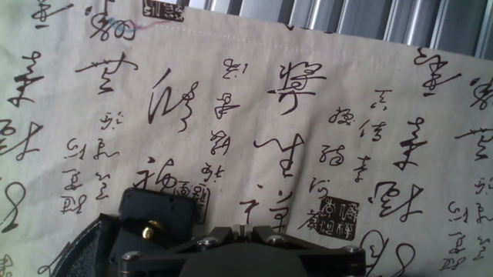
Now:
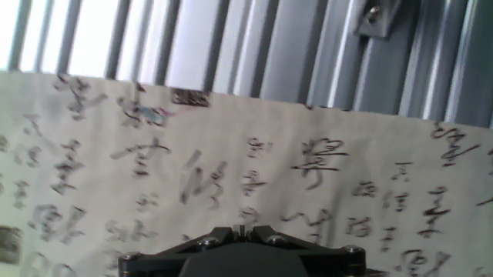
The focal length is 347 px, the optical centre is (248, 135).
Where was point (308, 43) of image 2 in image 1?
out of view
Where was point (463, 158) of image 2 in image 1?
[444, 87]
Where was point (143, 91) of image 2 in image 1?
[113, 1]
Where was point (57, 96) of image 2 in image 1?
[20, 2]
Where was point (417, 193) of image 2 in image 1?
[394, 123]
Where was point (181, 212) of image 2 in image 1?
[147, 133]
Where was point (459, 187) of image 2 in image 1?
[438, 118]
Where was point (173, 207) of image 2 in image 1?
[139, 127]
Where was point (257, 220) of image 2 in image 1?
[228, 144]
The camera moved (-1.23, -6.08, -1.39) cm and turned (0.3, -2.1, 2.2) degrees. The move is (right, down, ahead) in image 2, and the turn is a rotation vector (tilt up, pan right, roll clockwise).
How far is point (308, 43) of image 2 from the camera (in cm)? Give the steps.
In image 1: out of view, so can't triangulate
Depth by eye ≈ 29.1 cm
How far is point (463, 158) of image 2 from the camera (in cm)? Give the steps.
In image 1: (444, 87)
Lens distortion: small
With the camera's turn undone = (444, 87) rotated by (-0.3, 2.1, -2.2) degrees = (459, 80)
Parallax in y = 80 - 158 = -78 px
Pixels from centre = 80 - 135 = -55 px
Depth = (focal length · move down - pixels from centre · move ahead) / parallax = (347 · (-6.08) - (-55) · (-1.39)) / (-78) = (-2109.76 - 76.45) / (-78) = -2186.21 / (-78) = 28.0 cm
